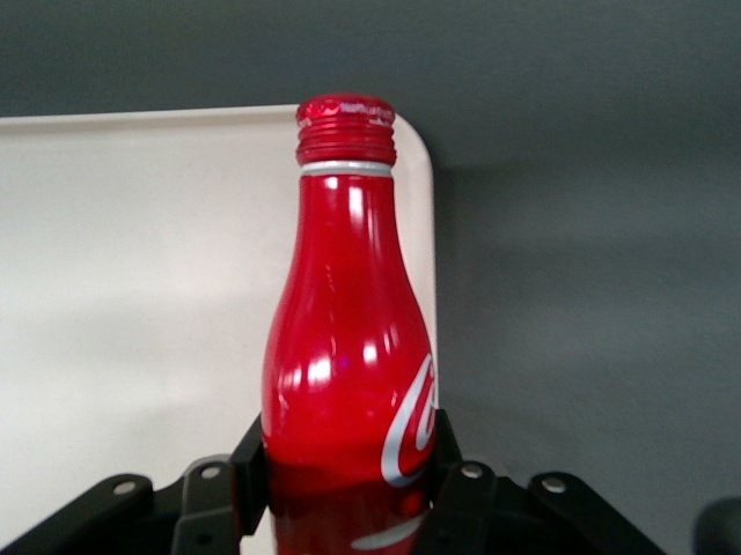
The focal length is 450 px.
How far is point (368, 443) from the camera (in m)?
0.114
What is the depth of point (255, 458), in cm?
11.9
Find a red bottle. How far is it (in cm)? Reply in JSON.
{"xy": [349, 375], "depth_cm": 11.3}
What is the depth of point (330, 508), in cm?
11.7
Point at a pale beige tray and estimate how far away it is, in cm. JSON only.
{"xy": [147, 224], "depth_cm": 21.7}
